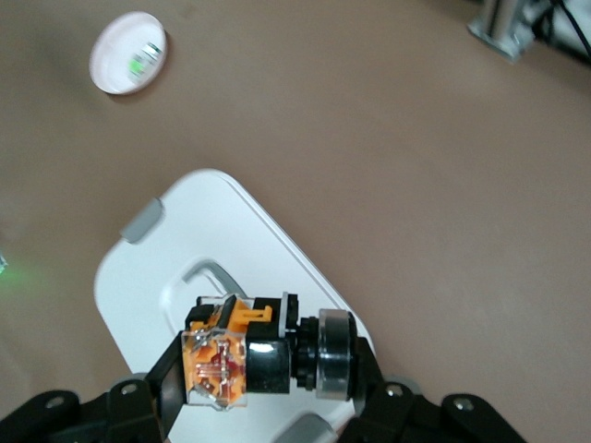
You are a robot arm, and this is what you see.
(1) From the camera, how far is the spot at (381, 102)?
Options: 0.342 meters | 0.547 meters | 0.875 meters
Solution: 0.547 meters
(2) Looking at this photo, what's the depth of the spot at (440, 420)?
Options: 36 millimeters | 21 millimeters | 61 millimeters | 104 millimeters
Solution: 104 millimeters
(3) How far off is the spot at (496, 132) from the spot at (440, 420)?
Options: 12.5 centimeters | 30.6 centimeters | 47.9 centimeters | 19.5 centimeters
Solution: 47.9 centimeters
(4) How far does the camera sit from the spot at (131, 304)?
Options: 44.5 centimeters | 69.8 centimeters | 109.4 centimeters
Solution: 44.5 centimeters
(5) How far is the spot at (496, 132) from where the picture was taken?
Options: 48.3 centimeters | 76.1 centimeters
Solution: 48.3 centimeters
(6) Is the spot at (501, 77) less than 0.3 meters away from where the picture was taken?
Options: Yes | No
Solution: No
